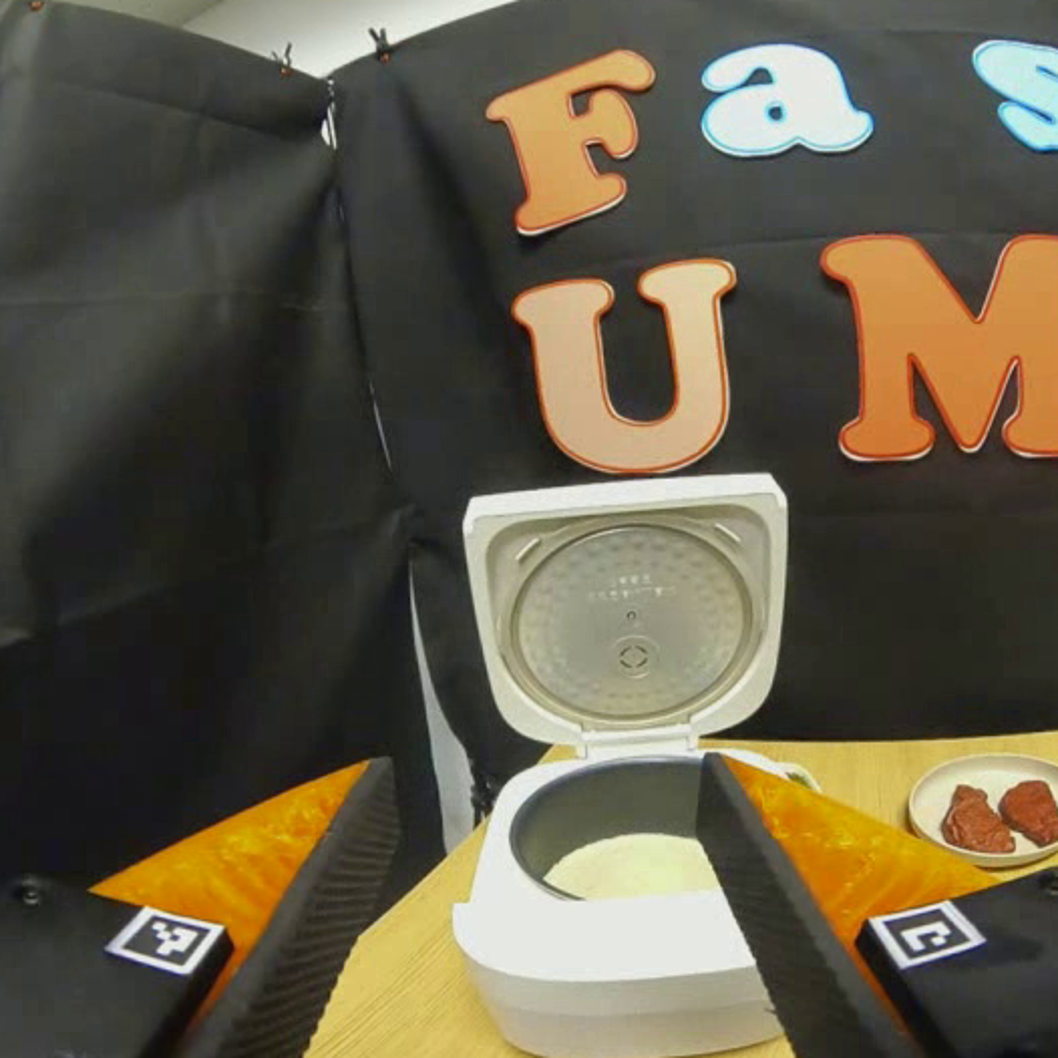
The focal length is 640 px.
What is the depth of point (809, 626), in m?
0.77
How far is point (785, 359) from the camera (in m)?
0.73
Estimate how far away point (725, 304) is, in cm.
76.3
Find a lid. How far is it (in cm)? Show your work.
Location: (622, 568)
Edges: (479, 626), (778, 607)
Size in the image = √((778 - 479)² + (626 - 607)²) = 300 px
True size ≈ 23.1 cm
Distance = focal length · true size / size in the image = 640 · 23.1 / 300 = 49.3 cm
